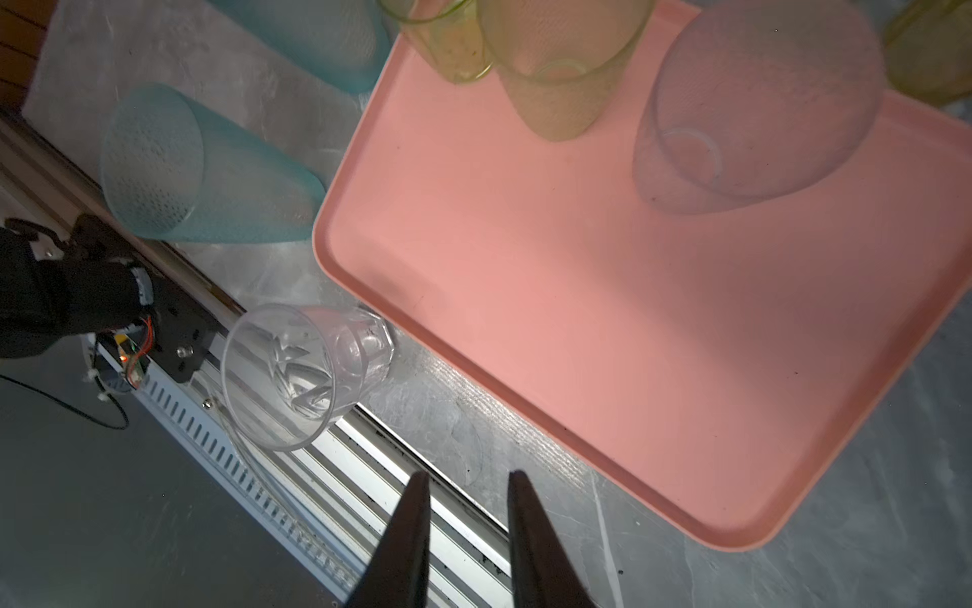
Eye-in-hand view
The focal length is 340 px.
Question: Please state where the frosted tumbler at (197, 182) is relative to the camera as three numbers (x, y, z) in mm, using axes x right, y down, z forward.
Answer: [-151, -58, 184]

